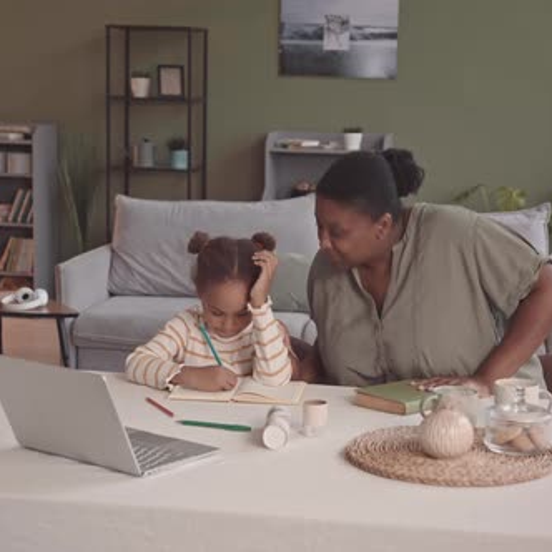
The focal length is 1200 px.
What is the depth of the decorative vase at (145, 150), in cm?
702.7
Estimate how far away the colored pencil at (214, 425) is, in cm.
228.0
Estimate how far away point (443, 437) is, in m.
2.070
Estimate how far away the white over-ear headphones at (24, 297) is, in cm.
477.3
